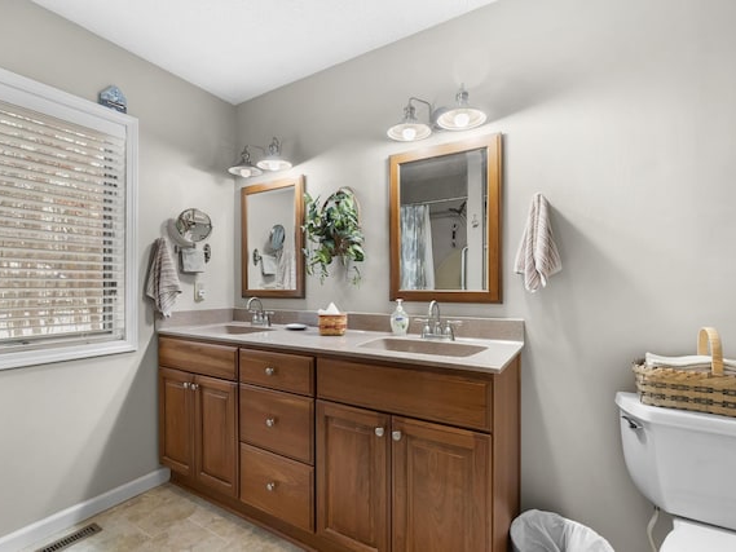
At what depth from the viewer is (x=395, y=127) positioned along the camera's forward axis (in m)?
1.90

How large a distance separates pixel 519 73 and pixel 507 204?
0.61 metres

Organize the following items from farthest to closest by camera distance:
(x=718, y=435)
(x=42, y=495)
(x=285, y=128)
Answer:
(x=285, y=128)
(x=42, y=495)
(x=718, y=435)

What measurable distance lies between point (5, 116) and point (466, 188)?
7.15 feet

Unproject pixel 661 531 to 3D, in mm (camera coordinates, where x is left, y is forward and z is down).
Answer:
(-1119, 1486, 978)

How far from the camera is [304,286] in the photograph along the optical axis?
244 centimetres

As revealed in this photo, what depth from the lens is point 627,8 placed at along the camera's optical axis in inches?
61.9

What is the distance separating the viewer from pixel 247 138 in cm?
273

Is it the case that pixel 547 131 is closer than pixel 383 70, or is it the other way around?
pixel 547 131

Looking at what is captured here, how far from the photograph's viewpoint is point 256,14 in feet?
6.17

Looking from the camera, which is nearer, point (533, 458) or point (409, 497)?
point (409, 497)

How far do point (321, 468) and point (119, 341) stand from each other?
1.38 metres

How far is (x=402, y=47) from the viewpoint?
2089mm

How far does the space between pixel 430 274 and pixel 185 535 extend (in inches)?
68.8

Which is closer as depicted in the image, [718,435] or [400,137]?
[718,435]

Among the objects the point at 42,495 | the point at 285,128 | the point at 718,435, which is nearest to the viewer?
the point at 718,435

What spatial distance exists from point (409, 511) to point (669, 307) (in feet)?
4.12

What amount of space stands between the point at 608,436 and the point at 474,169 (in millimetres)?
1296

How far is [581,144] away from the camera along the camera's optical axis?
1.65m

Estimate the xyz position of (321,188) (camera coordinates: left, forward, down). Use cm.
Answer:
(30, 237, -55)

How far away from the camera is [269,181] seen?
2.60 metres

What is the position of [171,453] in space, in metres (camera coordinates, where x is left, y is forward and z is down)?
(1.16, 2.19, 1.04)

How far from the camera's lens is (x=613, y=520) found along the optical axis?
1.56 metres
